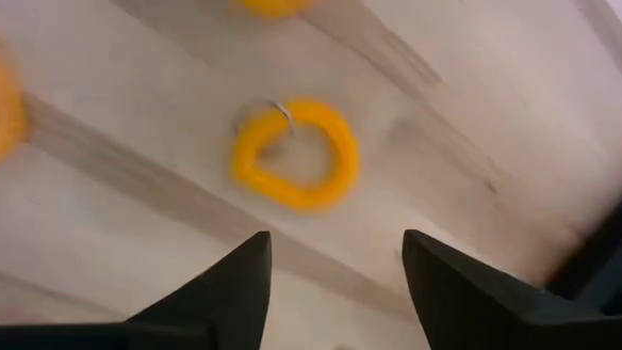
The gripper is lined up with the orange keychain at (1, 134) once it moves 12.7 centimetres left and 3.0 centimetres up.
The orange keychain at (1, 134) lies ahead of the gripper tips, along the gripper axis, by 3.2 centimetres.
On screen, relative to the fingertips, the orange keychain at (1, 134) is higher.
